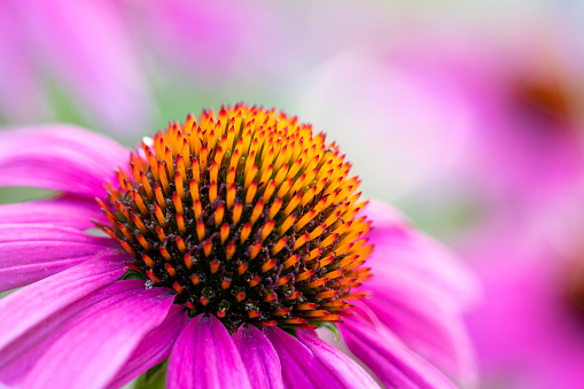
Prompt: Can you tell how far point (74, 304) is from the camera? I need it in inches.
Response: about 4.1in

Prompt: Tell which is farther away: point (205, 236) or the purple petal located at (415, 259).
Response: the purple petal located at (415, 259)

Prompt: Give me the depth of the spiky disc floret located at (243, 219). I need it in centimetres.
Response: about 11.4cm

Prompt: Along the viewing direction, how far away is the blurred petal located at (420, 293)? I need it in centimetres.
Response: about 13.4cm

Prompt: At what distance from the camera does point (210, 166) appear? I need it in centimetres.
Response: about 11.6cm

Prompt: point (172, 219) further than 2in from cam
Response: yes

